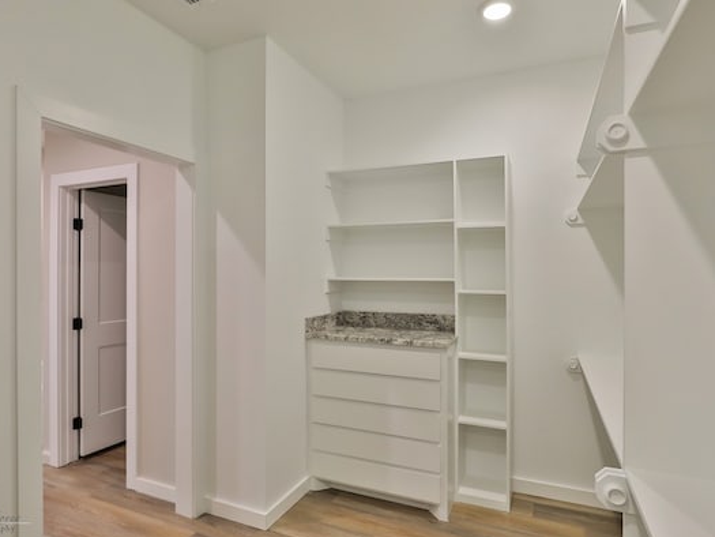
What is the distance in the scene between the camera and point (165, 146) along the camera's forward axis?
2229mm

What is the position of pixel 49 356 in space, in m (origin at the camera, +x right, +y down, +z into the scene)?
(-2.36, 0.67, 3.14)

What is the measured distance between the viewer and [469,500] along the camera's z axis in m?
2.54

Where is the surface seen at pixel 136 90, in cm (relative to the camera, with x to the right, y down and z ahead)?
(-112, -90, 208)

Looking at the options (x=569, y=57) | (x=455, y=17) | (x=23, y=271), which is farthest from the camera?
(x=569, y=57)

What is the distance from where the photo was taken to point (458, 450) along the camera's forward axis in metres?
2.60

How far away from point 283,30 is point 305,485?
273 cm

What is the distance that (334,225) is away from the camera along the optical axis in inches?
116

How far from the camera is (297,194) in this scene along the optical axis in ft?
8.58

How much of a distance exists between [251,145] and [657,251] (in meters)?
2.04

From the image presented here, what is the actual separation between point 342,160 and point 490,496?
2502 millimetres

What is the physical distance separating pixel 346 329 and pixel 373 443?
30.0 inches

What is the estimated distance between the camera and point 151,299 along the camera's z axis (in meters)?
2.69

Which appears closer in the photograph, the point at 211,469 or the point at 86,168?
the point at 211,469

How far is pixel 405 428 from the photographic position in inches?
96.7

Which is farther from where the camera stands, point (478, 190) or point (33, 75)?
point (478, 190)

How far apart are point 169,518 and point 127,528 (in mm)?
216

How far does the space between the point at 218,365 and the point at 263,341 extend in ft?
1.21

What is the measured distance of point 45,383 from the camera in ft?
10.4

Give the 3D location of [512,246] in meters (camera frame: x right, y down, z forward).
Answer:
(1.02, -0.15, 2.72)

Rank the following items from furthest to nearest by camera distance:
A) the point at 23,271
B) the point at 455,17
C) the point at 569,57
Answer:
the point at 569,57 → the point at 455,17 → the point at 23,271

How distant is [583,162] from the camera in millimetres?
2543
